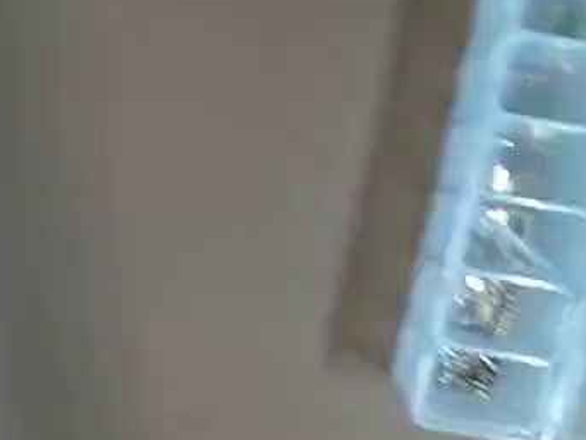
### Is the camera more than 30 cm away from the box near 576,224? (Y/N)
Y

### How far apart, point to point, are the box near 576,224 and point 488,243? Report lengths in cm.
Roughly 6.1 cm

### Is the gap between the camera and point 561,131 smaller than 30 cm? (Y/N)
N

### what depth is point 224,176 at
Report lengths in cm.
Roughly 56.6 cm

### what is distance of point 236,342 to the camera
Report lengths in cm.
Roughly 57.8 cm

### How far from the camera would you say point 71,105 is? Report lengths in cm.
Roughly 54.9 cm

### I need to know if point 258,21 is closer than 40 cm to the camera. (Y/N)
N

